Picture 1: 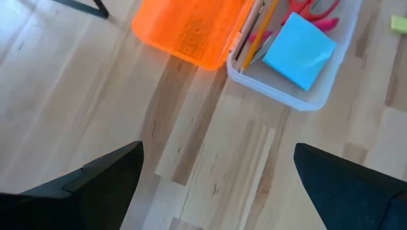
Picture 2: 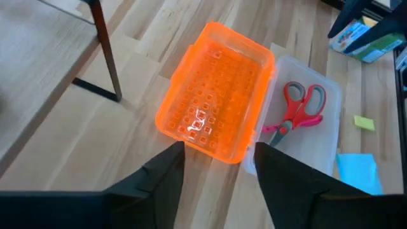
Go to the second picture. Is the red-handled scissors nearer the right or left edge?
right
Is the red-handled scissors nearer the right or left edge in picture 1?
right
